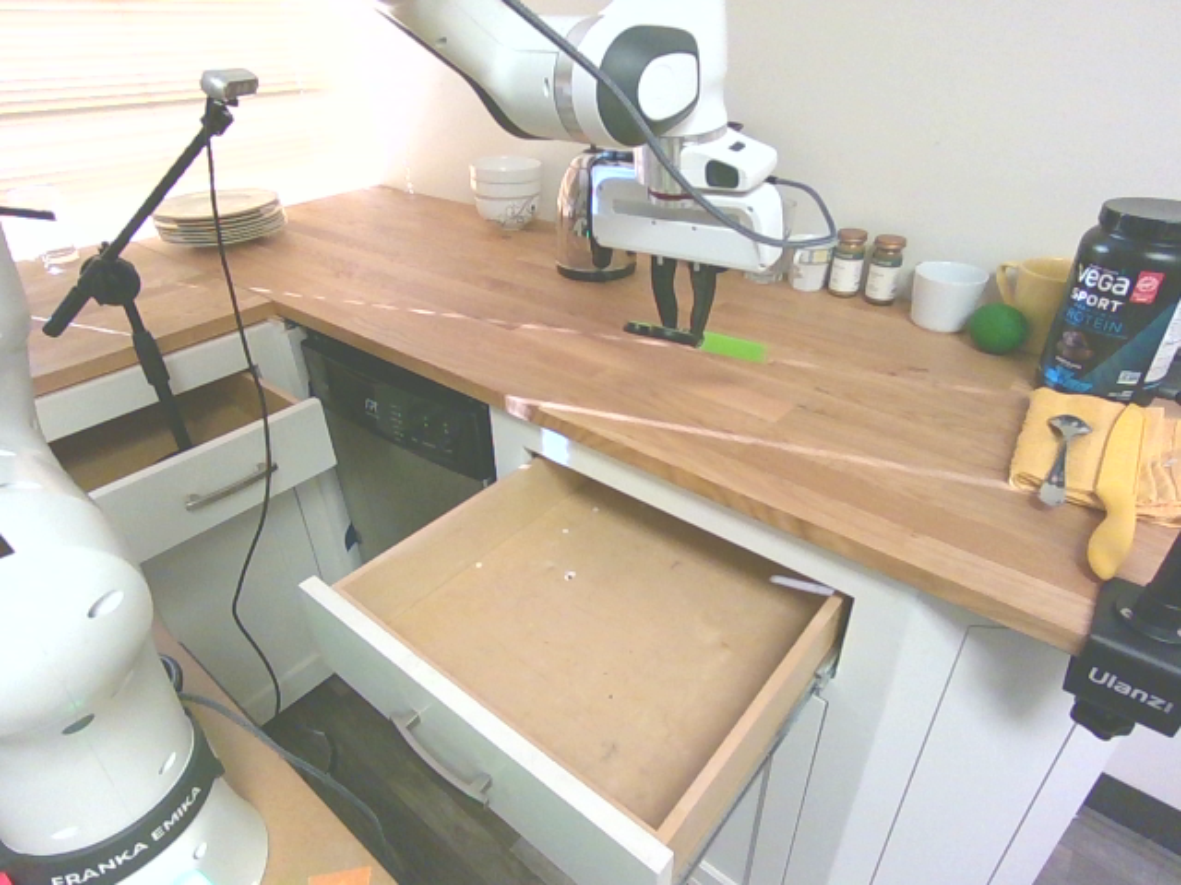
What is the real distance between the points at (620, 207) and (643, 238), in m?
0.039
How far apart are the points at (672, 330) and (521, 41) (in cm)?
32.1
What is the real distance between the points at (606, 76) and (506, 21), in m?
0.119
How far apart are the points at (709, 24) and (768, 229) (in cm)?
17.3
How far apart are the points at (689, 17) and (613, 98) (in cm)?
10.5
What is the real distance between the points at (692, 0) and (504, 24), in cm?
15.1
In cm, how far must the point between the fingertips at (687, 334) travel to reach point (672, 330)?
1.8
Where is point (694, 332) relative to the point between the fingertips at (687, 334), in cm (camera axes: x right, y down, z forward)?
0.5, 0.1, -2.0
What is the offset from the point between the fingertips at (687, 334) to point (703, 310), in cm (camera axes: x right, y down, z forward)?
1.2, -2.0, -3.6
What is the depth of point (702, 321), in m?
0.760
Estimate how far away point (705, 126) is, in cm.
62.6
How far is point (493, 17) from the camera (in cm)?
56.9
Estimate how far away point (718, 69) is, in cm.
60.8
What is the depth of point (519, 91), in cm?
59.0
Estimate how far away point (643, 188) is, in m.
0.698
